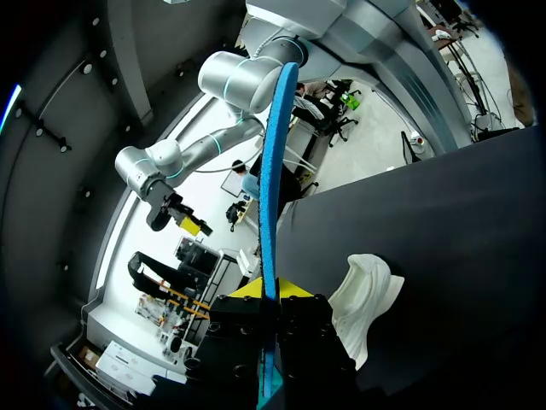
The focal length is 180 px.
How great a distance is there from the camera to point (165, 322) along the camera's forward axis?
96.14 inches

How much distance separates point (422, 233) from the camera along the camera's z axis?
26.2 centimetres

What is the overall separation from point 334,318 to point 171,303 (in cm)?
284.2

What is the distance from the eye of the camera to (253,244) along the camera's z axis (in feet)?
10.35

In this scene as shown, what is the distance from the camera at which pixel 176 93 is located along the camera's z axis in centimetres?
253.8

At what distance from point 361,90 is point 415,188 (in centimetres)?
386.7

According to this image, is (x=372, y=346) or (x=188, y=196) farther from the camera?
(x=188, y=196)

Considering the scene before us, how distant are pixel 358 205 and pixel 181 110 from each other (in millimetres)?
3330

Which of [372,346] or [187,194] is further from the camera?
[187,194]

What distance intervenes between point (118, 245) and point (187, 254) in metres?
1.53

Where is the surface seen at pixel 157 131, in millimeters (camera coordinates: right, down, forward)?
(-1960, -1346, 2435)

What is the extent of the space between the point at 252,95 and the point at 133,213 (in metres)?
3.30

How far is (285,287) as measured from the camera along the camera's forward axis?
0.323 feet

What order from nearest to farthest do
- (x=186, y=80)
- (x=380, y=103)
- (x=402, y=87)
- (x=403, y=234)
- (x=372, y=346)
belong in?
(x=372, y=346) → (x=403, y=234) → (x=402, y=87) → (x=380, y=103) → (x=186, y=80)

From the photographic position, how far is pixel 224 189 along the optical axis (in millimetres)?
3058

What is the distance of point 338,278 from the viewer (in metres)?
0.43

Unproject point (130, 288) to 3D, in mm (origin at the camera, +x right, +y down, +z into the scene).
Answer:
(-2609, 1453, 2326)

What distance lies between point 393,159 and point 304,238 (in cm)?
144.6

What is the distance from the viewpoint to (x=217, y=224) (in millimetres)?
2989

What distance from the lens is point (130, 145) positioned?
7.291 feet

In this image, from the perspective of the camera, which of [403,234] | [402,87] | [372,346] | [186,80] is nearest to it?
[372,346]

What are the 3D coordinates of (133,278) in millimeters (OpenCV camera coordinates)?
(-1732, 860, 1652)

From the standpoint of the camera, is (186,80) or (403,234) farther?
(186,80)
